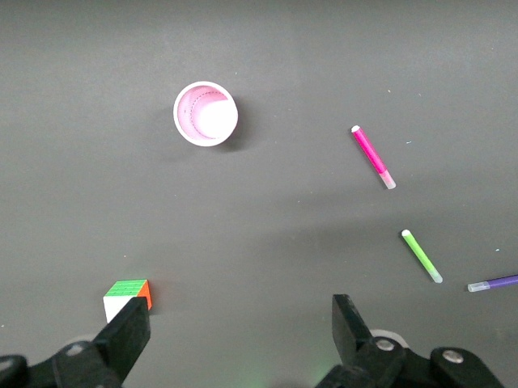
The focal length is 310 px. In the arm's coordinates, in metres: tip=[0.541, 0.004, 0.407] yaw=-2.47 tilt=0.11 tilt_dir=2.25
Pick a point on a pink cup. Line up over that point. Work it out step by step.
Pink cup: pixel (204, 111)
Going straight down, the gripper lands at: (255, 186)
Error right in the picture ≈ -0.082 m
Error up in the picture ≈ 0.133 m
Picture right, in the arm's axes = (cos(yaw), sin(yaw)) = (cos(-2.47), sin(-2.47)) = (-0.783, -0.622)
Picture up, in the arm's axes = (-sin(yaw), cos(yaw)) = (0.622, -0.783)
Move = error right × picture right + error up × picture up = -0.082 × (-0.783, -0.622) + 0.133 × (0.622, -0.783) = (0.147, -0.053) m
New position = tip + move = (0.541, 0.004) + (0.147, -0.053) = (0.688, -0.049) m
Distance to move = √(0.147² + (-0.053)²) = 0.156 m
Already lined up (within 0.02 m)? 0.156 ≥ 0.02, so no
